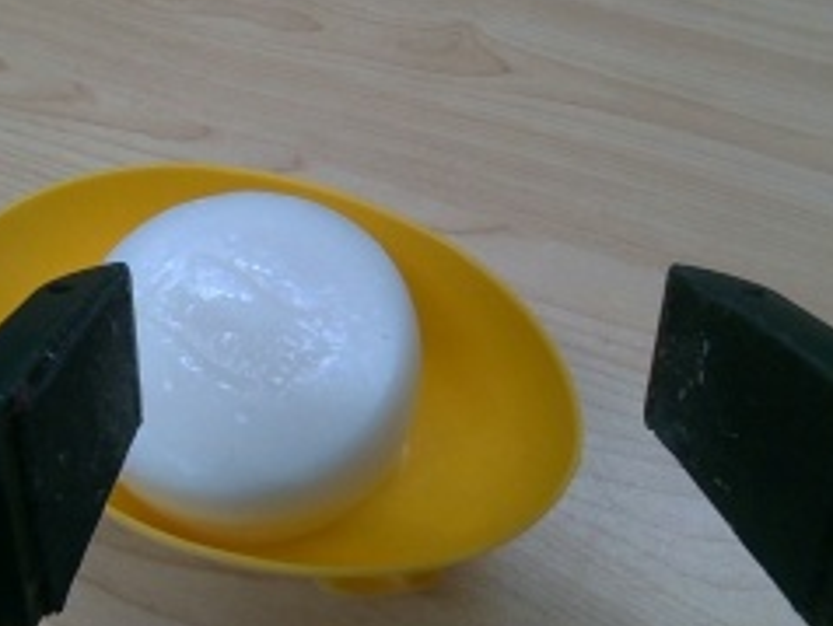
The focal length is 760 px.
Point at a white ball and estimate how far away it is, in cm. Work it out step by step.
Pixel: (278, 330)
Edges: (258, 195), (279, 537)
Span in the image = sqrt((279 - 258)**2 + (537 - 195)**2) = 343 px
Physical span ~ 6.5 cm
Depth = focal length * physical span / span in the image = 760 * 6.5 / 343 = 14.4 cm
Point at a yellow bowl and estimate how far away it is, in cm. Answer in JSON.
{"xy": [488, 466], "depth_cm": 14.3}
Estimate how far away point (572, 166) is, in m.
0.231
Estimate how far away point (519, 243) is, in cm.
21.8
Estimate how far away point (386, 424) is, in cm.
13.1
